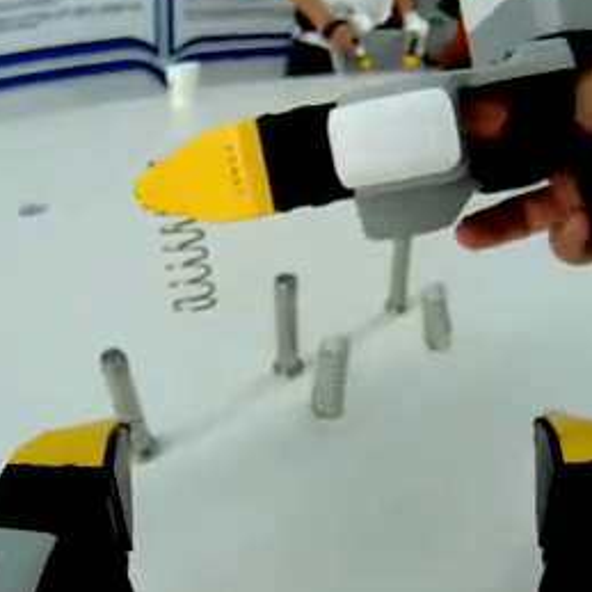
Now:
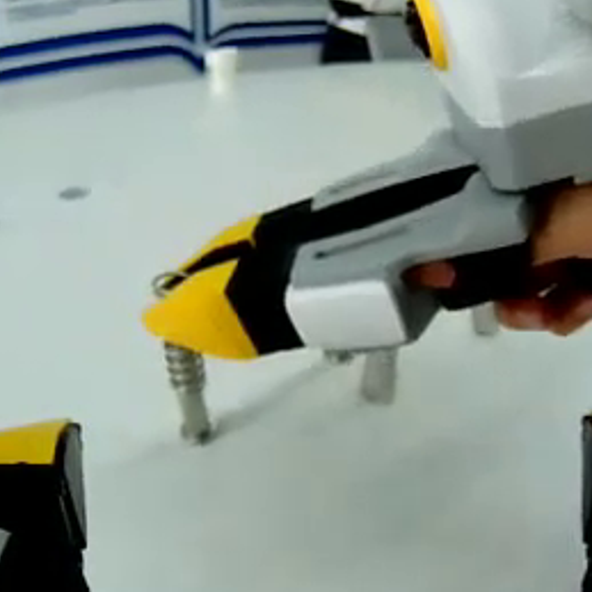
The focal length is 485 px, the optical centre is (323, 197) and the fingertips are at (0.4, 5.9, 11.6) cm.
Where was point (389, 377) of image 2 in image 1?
[338, 391]
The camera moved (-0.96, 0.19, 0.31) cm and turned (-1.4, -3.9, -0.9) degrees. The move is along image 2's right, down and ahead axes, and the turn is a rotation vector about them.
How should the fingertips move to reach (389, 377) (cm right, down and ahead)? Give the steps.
Match in image 1: (338, 391)
Lens distortion: too large to triangulate
Depth ≈ 23.1 cm
Right of the camera ≈ 3.3 cm
Down from the camera ≈ 9.0 cm
From the fingertips = (right, down, depth) − fingertips = (3.3, 9.0, 23.1) − (0.4, 5.9, 11.6) = (2.9, 3.1, 11.5) cm
Between the fingers? no
